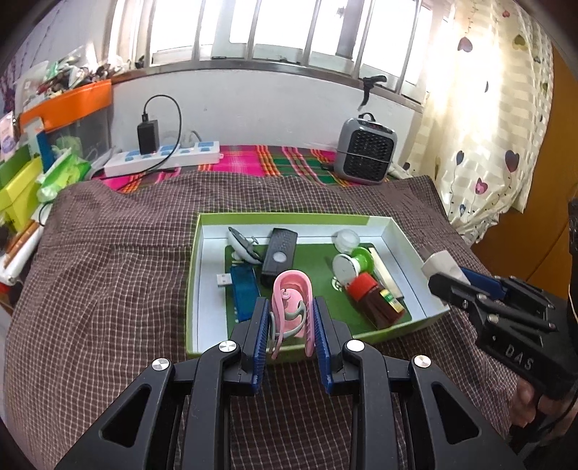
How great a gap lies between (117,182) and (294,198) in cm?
33.5

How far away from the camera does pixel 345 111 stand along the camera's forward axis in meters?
0.503

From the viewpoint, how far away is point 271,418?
128 mm

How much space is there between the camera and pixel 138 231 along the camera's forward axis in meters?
0.218

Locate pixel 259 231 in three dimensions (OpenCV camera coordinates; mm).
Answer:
(-31, -16, 244)

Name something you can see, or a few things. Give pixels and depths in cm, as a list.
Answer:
- charger [441,266]: 14.1 cm
- blue USB stick [243,289]: 18.3 cm
- white power strip [162,154]: 35.9 cm
- pink plastic clip [293,289]: 11.9 cm
- brown checked cloth [119,260]: 19.4 cm
- grey heater [365,152]: 38.4 cm

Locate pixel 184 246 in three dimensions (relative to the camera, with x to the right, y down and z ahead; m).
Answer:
(-0.115, 0.000, 0.226)

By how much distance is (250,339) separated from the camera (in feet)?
0.261

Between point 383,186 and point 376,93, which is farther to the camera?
point 376,93

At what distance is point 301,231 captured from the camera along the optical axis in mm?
257

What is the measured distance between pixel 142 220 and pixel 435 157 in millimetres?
717

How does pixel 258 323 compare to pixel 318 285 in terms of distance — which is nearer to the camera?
pixel 258 323

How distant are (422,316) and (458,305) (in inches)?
4.12

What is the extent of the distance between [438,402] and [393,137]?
0.444m

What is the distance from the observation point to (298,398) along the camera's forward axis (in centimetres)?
14.2

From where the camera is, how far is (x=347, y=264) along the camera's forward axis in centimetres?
20.9

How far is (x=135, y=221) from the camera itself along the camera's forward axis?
0.741ft

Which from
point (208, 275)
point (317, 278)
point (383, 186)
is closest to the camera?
point (208, 275)
